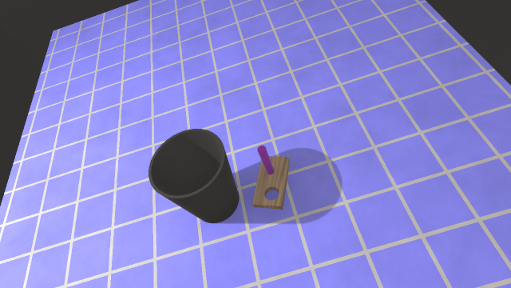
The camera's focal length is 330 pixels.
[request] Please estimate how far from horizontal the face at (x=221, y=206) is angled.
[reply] 82 deg.
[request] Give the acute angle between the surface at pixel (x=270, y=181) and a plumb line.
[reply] 90 deg.
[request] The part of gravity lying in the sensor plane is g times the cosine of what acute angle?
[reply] 52 deg.
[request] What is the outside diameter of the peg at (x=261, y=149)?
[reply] 0.4 inches.
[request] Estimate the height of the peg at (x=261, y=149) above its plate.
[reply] 2.0 inches.
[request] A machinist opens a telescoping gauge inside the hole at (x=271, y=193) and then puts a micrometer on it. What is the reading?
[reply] 0.7 inches.
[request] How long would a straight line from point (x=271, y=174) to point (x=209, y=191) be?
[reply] 4.2 inches.
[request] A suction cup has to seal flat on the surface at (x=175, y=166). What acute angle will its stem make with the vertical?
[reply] 82 deg.
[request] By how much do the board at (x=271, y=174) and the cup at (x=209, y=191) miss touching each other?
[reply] 0.8 inches.
